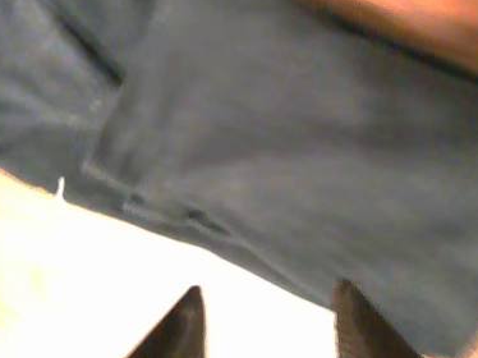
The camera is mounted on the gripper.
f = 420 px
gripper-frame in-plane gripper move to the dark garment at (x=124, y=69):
left: 7.6 centimeters and up: 2.5 centimeters
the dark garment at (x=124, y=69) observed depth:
21.9 centimeters
